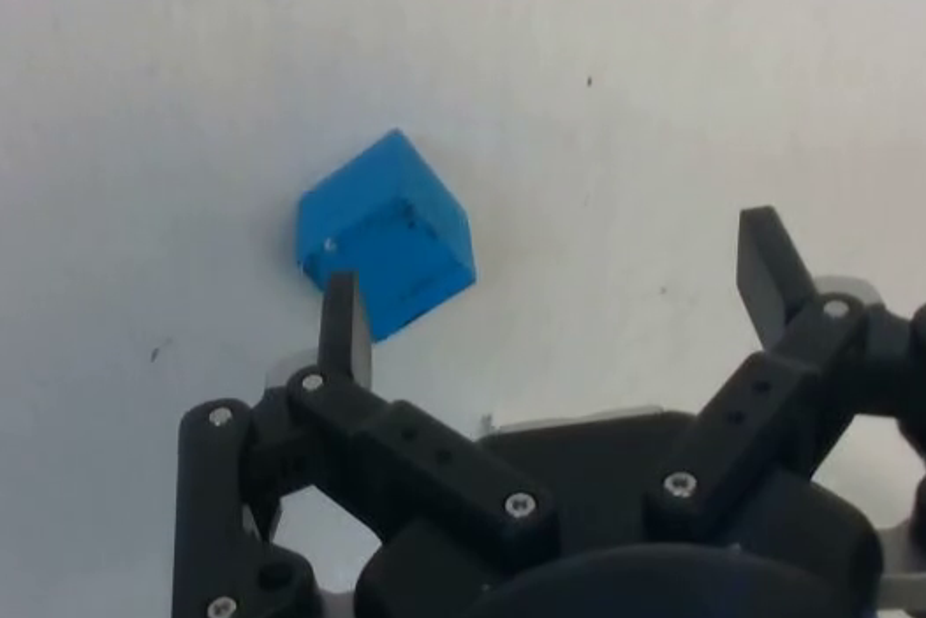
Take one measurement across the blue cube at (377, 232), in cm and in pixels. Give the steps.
Real span ≈ 6.7 cm
Edge pixels: (334, 172), (431, 309)
Span in the image = √((431 - 334)² + (309 - 172)²) = 168 px
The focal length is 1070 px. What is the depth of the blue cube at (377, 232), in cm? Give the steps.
Distance from the camera = focal length · real span / span in the image = 1070 · 6.7 / 168 = 42.7 cm
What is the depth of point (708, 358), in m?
0.499
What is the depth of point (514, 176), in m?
0.434
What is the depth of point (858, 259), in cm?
46.8
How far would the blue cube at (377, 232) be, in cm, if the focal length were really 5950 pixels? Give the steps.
Distance from the camera = focal length · real span / span in the image = 5950 · 6.7 / 168 = 237.3 cm
